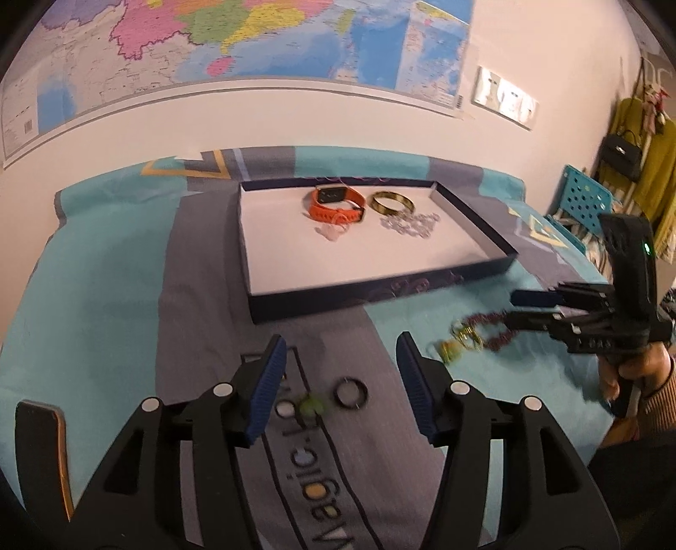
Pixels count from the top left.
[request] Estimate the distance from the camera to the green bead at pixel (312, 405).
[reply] About 5.5 in.
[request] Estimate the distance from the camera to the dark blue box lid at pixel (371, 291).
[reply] About 7.9 in.
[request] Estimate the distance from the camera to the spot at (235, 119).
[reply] About 12.2 in.
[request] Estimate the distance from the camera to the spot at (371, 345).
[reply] About 7.3 in.
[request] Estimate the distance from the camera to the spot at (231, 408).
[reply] About 2.7 in.
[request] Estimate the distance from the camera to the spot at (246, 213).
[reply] About 11.1 in.
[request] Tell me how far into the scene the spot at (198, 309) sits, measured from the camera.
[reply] 7.1 in, roughly.
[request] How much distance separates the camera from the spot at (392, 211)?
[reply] Approximately 12.6 in.
